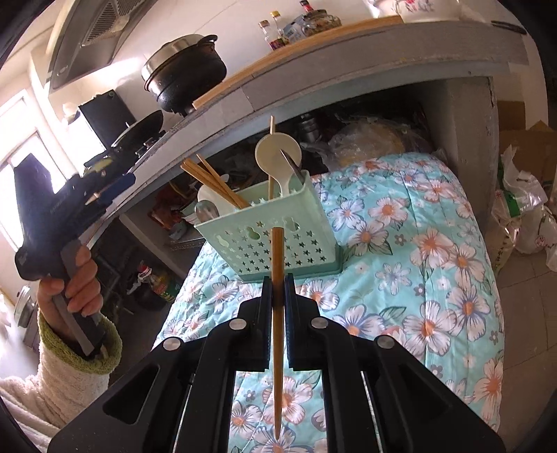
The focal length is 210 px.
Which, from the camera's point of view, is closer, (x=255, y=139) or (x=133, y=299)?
(x=255, y=139)

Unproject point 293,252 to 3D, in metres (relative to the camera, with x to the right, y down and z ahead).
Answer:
(0.024, 0.030, 0.296)

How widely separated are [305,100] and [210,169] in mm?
209

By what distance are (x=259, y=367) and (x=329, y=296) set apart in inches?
8.68

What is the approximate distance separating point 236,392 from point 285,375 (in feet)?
0.26

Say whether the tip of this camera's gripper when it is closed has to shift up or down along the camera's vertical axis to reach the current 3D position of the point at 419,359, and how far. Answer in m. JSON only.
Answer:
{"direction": "down", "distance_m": 0.095}

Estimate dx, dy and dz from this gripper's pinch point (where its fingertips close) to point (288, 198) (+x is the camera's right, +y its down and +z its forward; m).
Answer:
(0.013, -0.071, 0.106)

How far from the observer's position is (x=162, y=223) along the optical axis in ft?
3.52

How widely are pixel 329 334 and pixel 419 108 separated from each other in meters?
0.74

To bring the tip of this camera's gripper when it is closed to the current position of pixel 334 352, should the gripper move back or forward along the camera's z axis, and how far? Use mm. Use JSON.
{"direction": "back", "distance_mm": 68}

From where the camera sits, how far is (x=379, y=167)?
0.41 m

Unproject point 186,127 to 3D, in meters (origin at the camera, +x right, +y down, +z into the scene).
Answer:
(-0.203, -0.232, 0.413)

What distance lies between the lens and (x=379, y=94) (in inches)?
24.33

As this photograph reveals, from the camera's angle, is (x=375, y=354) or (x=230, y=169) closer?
(x=375, y=354)

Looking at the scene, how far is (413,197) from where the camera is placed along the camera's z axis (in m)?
0.30

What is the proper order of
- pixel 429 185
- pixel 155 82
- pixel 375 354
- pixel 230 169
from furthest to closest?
pixel 230 169 > pixel 155 82 > pixel 429 185 > pixel 375 354

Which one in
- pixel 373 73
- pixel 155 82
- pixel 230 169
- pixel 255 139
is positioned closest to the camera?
pixel 373 73

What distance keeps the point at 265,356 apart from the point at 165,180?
68.7cm

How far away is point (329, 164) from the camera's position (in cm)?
62.1

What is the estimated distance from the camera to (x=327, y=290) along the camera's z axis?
0.28 m

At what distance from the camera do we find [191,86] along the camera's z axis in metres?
0.51

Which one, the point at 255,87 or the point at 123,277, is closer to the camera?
the point at 255,87

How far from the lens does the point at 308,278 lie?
0.31 meters

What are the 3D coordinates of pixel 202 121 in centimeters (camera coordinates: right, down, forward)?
(-15.7, -23.1, 39.3)

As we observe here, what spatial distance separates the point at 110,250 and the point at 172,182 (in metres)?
0.74

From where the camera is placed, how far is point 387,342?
0.210ft

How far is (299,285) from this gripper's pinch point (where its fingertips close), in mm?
190
